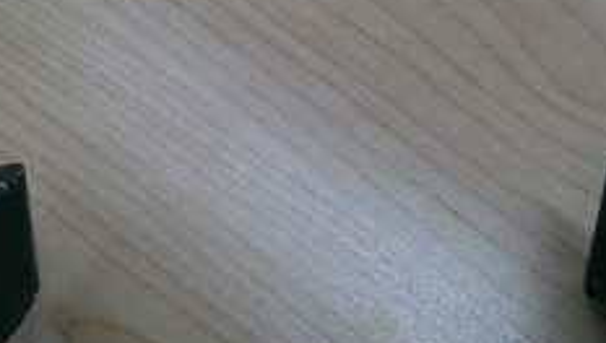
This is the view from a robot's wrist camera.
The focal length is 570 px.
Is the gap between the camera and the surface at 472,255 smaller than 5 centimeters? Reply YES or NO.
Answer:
NO
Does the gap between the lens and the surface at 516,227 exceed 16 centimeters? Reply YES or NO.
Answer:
NO
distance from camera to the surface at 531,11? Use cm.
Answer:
12.4
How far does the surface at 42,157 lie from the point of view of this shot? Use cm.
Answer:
11.0
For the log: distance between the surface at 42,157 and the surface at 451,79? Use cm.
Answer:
8.5
